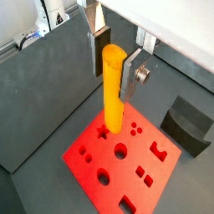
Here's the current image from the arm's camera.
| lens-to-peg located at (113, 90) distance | 149 mm |
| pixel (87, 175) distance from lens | 328 mm |
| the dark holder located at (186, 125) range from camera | 427 mm |
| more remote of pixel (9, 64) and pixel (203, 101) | pixel (203, 101) |
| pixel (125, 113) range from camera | 408 mm |
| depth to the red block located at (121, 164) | 338 mm |
